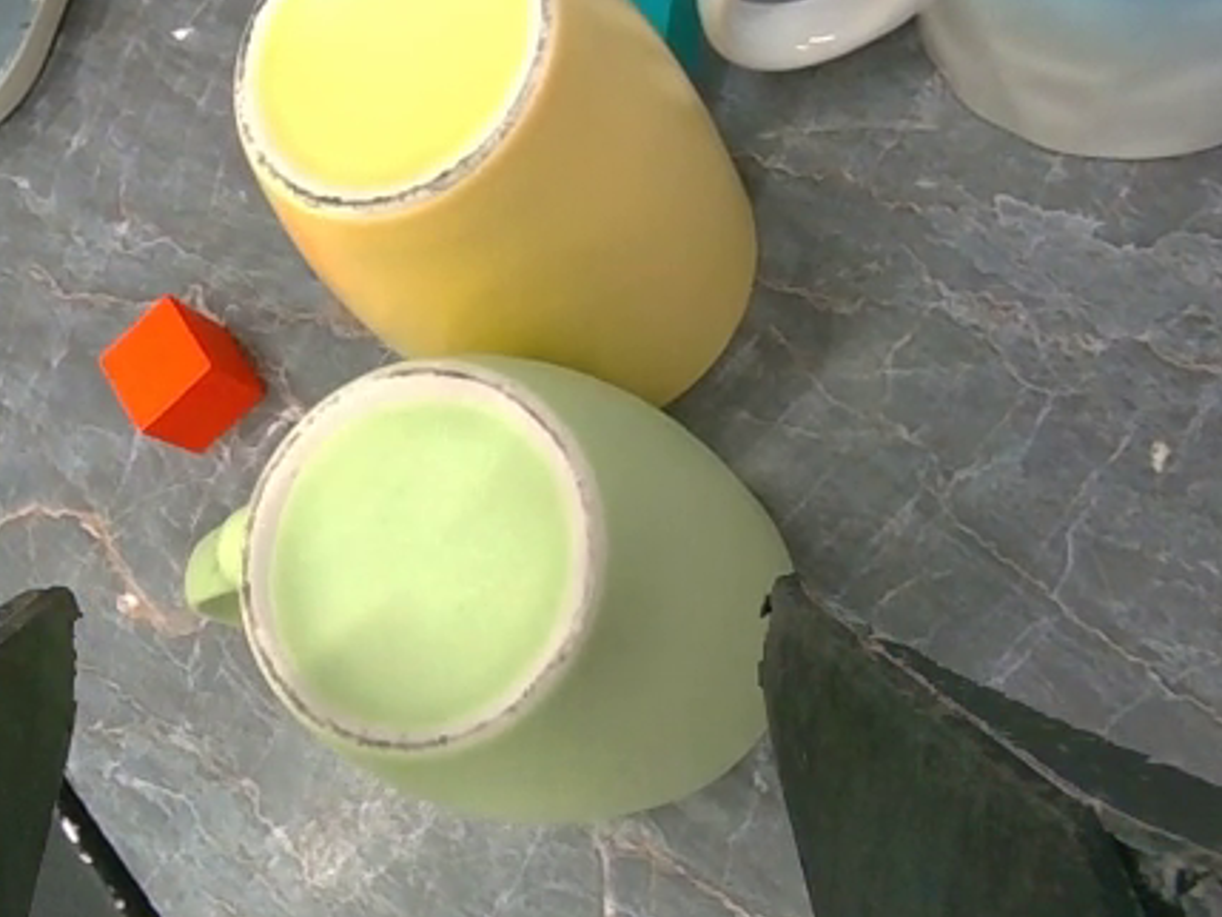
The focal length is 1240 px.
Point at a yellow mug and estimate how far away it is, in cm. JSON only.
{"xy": [474, 121], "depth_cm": 18.5}
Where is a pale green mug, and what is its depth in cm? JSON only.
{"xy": [491, 568], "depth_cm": 16.9}
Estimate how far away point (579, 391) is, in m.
0.185
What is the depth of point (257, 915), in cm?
28.6
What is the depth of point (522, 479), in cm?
17.0
